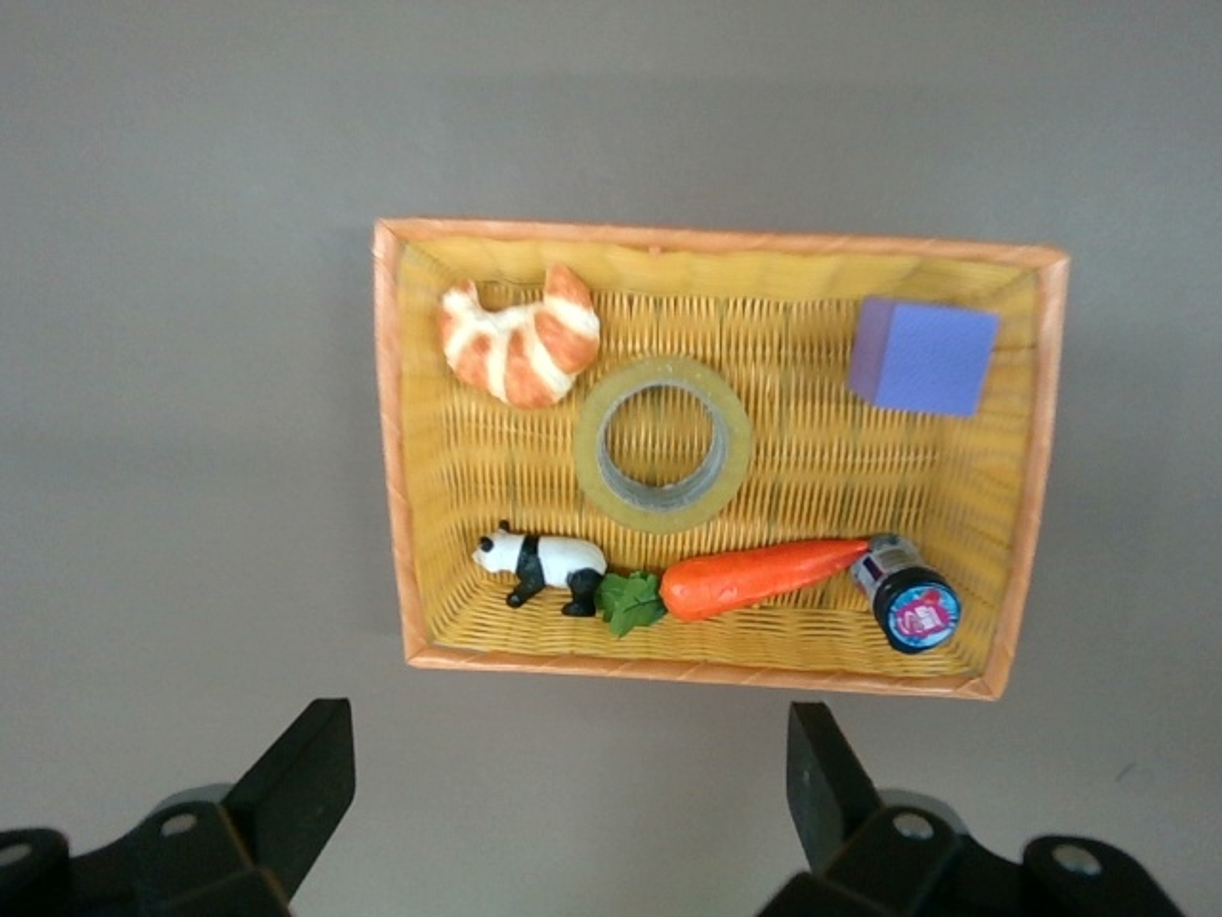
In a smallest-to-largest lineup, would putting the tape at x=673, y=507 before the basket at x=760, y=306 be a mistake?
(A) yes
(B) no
B
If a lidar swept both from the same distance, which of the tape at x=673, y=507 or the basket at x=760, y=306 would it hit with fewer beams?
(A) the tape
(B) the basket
A
